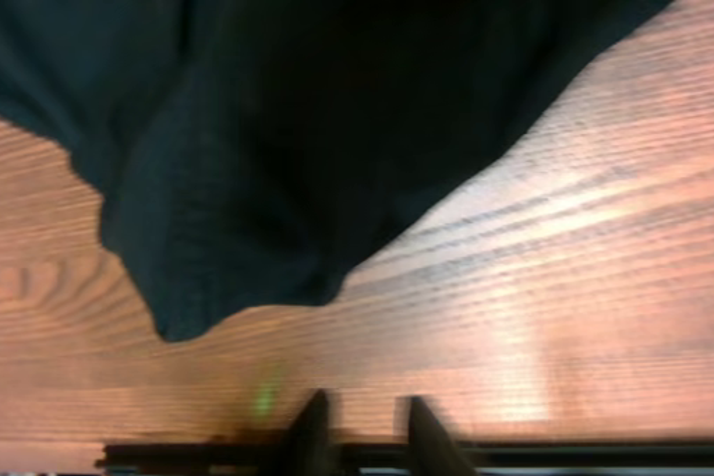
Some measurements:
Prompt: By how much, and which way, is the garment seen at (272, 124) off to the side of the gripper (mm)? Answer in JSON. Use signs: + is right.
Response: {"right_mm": -38}

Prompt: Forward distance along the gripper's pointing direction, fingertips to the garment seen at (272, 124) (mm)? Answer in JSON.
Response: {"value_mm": 111}

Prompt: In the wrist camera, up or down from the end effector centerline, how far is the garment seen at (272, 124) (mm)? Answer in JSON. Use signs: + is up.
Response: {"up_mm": 39}

